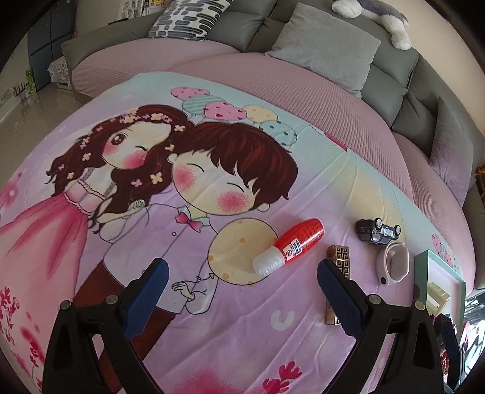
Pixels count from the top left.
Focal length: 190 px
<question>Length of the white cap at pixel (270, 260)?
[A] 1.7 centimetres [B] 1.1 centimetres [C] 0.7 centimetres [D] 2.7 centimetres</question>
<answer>D</answer>
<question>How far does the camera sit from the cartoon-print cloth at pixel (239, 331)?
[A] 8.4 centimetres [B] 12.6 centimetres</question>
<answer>B</answer>
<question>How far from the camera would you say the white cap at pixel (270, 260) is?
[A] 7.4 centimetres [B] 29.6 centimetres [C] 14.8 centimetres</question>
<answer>C</answer>
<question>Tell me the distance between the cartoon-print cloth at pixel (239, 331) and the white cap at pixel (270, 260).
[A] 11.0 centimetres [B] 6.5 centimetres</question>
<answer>B</answer>
